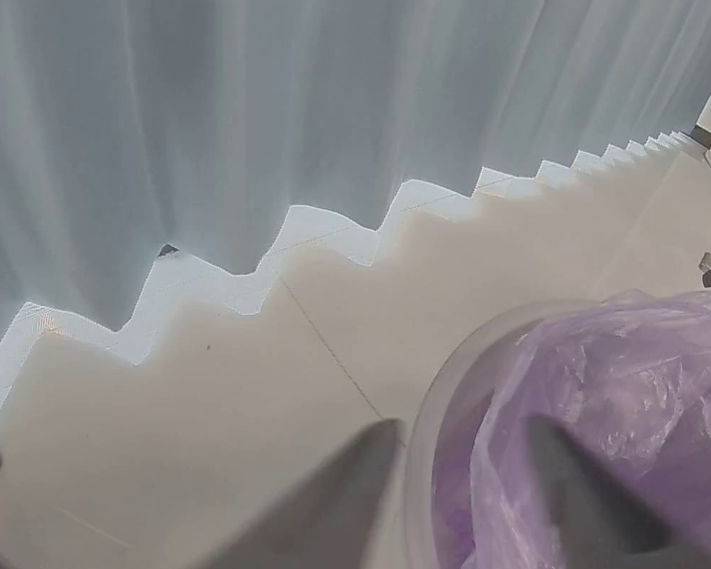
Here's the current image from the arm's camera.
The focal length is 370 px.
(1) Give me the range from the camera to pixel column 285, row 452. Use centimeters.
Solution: About 36.3 centimeters.
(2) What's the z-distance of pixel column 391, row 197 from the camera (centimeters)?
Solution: About 54.9 centimeters.
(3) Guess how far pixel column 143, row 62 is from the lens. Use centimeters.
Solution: About 30.8 centimeters.
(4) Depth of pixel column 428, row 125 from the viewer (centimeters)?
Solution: About 55.7 centimeters.
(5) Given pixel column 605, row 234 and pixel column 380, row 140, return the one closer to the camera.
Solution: Pixel column 380, row 140.
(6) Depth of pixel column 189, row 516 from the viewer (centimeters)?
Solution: About 31.3 centimeters.
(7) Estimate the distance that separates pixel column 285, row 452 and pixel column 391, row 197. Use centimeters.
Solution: About 37.2 centimeters.
